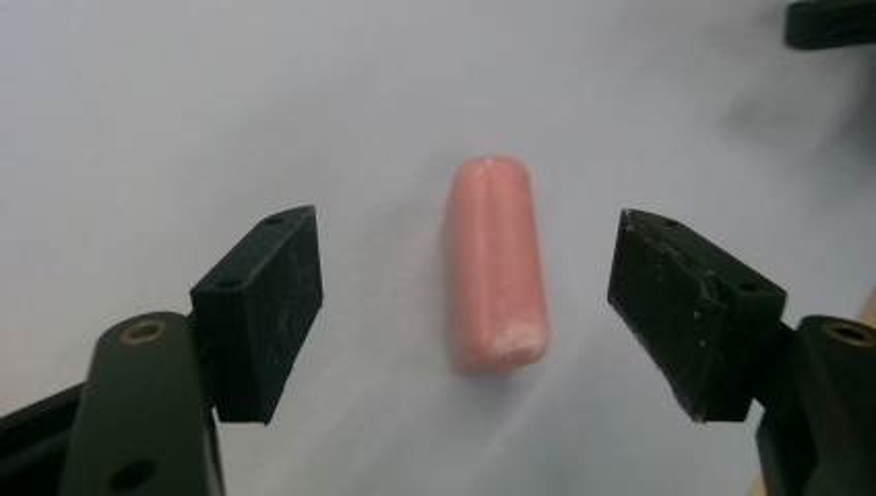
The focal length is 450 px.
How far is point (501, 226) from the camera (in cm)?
15.9
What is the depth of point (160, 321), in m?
0.074
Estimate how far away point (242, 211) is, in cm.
20.8
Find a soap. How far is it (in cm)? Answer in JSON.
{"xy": [501, 329], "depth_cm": 14.6}
